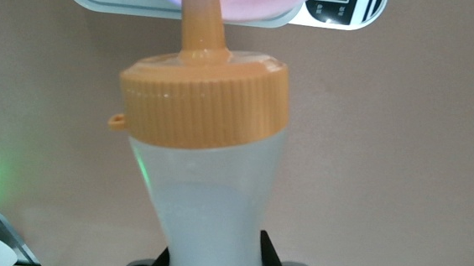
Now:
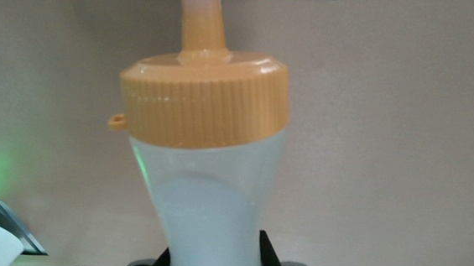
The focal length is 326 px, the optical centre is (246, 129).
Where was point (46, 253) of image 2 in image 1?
[40, 264]
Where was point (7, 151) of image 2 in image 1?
[7, 162]
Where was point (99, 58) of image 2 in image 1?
[110, 75]
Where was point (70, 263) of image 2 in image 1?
out of view
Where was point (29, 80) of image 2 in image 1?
[37, 94]
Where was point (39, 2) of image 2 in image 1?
[54, 20]
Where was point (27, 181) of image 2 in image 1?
[26, 192]
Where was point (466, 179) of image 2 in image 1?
[464, 200]
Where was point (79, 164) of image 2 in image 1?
[81, 176]
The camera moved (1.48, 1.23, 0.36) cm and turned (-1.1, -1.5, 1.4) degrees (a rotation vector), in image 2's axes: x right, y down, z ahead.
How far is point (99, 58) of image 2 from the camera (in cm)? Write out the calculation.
In image 1: (110, 75)
Lens distortion: small
With the camera's turn undone = (110, 75) rotated by (1.1, 1.5, -1.4) degrees = (118, 72)
Shift in x = 118 − 99 = 19 px
Pixels from centre = 118 − 246 = -128 px
Depth = (focal length × move right − pixels from centre × move ahead) ÷ shift = (326 × 1.48 − (-128) × 0.36) ÷ 19 = (482.48 − (-46.08)) ÷ 19 = 528.56 ÷ 19 = 27.8 cm
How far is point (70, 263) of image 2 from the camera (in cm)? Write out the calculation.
In image 1: out of view, so can't triangulate
Depth by eye ≈ 59.5 cm
